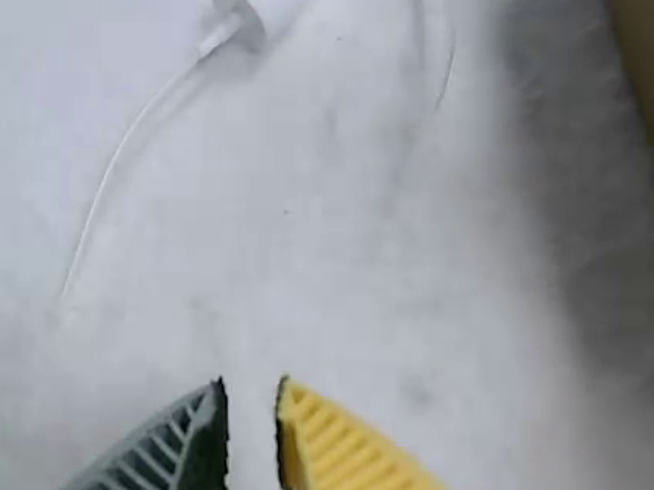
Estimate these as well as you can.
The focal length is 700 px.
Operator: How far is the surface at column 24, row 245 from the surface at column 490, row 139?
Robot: About 6 inches
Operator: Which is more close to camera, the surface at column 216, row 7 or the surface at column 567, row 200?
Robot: The surface at column 567, row 200
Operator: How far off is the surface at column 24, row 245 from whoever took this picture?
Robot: About 8 inches
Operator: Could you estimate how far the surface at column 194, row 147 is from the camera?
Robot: About 9 inches
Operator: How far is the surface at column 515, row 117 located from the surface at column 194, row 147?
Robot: About 4 inches
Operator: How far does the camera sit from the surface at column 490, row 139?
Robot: About 8 inches
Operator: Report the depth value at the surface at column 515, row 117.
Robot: About 8 inches
